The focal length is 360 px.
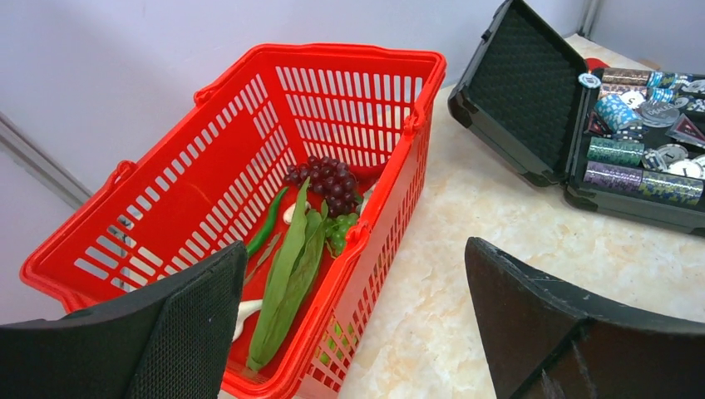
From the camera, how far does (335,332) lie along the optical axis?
354 millimetres

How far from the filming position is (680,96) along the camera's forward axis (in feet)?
1.972

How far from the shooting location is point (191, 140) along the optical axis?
49.2 cm

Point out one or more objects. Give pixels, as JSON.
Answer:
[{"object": "red mesh basket", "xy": [250, 109]}]

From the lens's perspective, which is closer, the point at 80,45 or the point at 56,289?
the point at 56,289

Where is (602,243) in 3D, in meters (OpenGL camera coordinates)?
(0.355, -0.064, -0.517)

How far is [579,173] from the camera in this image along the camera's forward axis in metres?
0.539

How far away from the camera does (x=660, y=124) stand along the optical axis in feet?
1.840

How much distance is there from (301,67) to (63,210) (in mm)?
500

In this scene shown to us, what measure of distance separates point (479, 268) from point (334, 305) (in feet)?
0.572

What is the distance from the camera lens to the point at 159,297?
3.38 inches

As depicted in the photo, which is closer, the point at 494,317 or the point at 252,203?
the point at 494,317

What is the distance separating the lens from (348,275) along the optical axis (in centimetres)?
29.4

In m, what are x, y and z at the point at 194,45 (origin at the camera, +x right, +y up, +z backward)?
(-0.278, 0.261, -0.603)

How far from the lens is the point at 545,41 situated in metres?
0.689

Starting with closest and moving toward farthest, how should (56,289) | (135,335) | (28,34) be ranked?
(135,335)
(56,289)
(28,34)

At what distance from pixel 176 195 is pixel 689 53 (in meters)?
0.998

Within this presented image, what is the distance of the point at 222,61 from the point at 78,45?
20.8 cm
